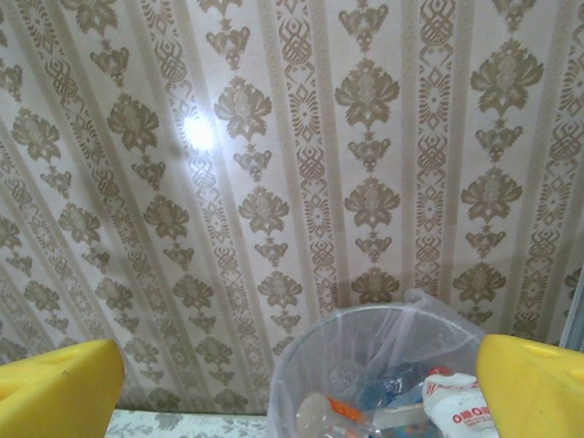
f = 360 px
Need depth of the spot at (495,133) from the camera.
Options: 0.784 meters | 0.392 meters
0.392 meters
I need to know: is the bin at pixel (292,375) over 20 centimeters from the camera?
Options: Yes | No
Yes
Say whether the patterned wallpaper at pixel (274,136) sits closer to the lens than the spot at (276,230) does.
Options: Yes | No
Yes
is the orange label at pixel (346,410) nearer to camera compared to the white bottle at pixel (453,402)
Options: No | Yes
No
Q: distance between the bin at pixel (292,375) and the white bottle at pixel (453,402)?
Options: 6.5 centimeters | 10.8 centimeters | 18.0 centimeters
18.0 centimeters
